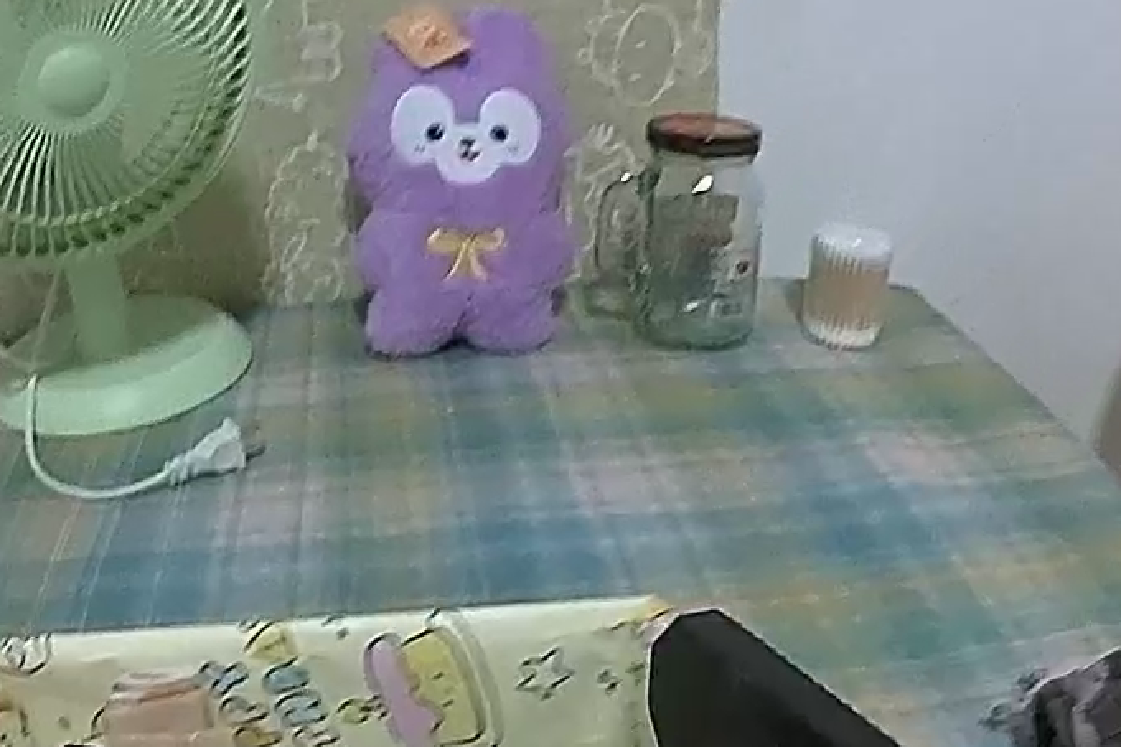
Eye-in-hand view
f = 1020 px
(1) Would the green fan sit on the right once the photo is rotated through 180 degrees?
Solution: Yes.
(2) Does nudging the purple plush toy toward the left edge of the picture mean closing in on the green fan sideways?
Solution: Yes.
